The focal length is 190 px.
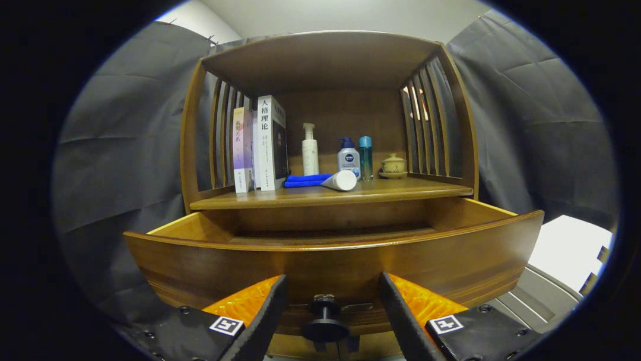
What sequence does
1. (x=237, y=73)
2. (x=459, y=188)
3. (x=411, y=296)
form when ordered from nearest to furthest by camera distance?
(x=411, y=296) → (x=459, y=188) → (x=237, y=73)

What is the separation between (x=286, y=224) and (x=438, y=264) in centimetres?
37.9

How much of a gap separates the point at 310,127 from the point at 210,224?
385 mm

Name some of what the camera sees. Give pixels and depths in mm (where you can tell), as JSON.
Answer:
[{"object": "blue-capped lotion bottle", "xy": [348, 157], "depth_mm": 524}, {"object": "small lidded pot", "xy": [393, 165], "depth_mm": 528}, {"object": "folded blue cloth", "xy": [306, 181], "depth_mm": 479}, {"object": "dark round knob", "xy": [325, 326]}, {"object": "white pump bottle", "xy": [310, 151], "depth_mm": 537}, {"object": "countertop", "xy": [403, 190], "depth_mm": 311}]

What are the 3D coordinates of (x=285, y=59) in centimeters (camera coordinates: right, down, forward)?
(-9.4, -35.4, 39.4)

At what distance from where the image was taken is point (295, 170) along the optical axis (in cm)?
63.9

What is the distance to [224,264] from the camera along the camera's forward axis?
137 millimetres

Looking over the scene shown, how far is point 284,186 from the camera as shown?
18.91 inches

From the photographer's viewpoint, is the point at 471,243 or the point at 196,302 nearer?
the point at 471,243

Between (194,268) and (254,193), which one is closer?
(194,268)

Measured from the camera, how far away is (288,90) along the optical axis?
602 millimetres

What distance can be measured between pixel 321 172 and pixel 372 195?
1.183 ft

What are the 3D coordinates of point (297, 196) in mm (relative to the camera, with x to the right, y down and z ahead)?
(-39, 30, 325)

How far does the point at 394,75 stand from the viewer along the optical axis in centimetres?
47.9

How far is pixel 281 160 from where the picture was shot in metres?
0.523

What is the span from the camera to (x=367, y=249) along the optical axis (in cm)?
12.9

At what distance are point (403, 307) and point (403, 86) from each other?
0.693 meters

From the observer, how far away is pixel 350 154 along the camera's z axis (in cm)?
52.3
